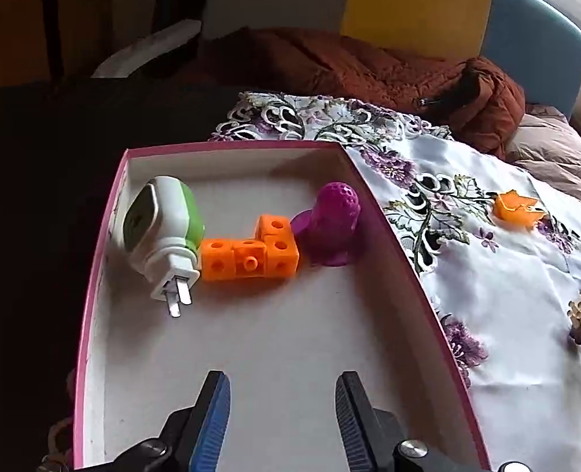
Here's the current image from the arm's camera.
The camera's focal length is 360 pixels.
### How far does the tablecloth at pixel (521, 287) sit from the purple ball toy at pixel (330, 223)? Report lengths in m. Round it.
about 0.19 metres

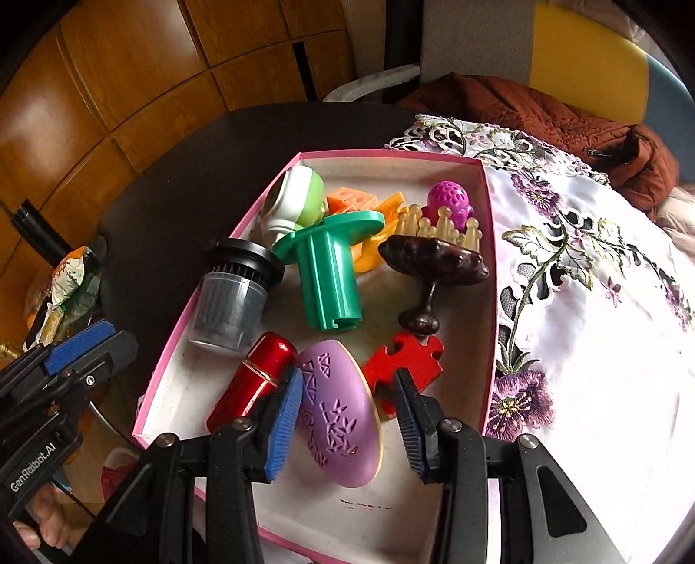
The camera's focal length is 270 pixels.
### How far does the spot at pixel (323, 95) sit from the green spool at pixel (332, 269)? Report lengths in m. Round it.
about 1.20 metres

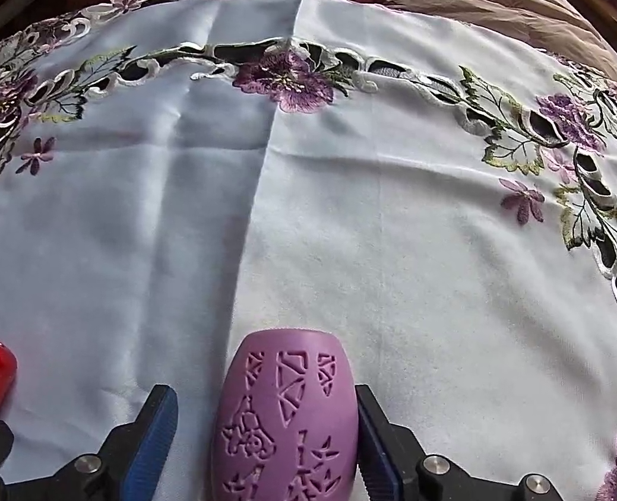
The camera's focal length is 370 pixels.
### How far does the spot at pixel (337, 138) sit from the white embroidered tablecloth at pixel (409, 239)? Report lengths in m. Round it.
about 0.06 metres

